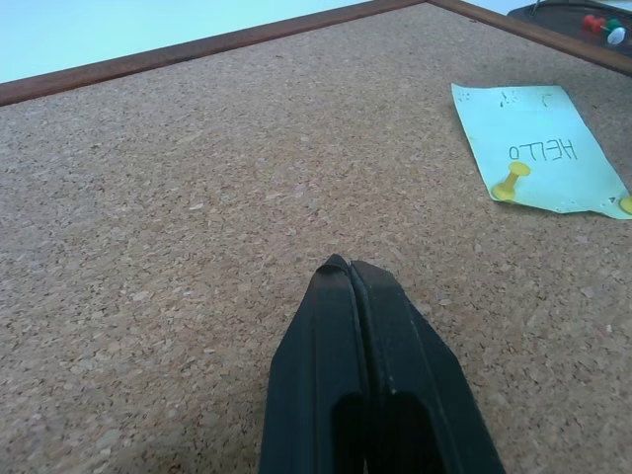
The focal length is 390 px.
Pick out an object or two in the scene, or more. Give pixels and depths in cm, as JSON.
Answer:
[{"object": "yellow pin", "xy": [510, 183], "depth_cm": 13.8}]

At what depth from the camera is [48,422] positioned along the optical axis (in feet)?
0.27

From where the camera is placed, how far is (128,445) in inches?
3.17

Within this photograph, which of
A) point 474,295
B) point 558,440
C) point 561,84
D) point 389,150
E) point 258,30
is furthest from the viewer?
point 258,30

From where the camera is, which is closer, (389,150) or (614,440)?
(614,440)

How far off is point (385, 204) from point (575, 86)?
143 mm

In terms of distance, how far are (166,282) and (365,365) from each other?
0.222 ft

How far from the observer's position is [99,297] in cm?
10.5

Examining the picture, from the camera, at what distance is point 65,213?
126 mm

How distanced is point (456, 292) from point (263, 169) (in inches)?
3.14

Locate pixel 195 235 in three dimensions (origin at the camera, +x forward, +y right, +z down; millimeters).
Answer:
(121, -38, -2)

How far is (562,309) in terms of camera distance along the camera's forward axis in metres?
0.11

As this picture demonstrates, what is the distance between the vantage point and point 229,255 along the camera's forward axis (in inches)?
4.56

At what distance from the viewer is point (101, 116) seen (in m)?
0.17

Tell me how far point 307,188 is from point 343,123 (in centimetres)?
4.6

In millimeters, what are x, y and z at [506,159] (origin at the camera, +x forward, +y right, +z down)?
(152, 74, -32)

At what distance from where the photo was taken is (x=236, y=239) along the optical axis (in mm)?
120

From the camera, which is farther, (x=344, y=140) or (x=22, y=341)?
(x=344, y=140)
